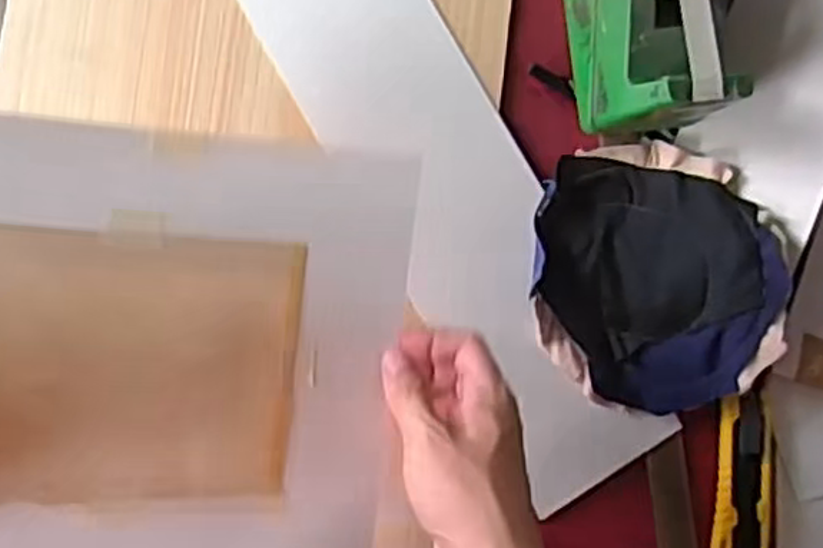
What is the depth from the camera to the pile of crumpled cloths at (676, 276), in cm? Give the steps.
Edges: (656, 138), (656, 416)
Physical size across the line of sight: about 17.0 cm
Size in the image = 416 - 138 = 278 px
Focal length: about 910 px
Depth = focal length * physical size / size in the image = 910 * 17.0 / 278 = 55.6 cm
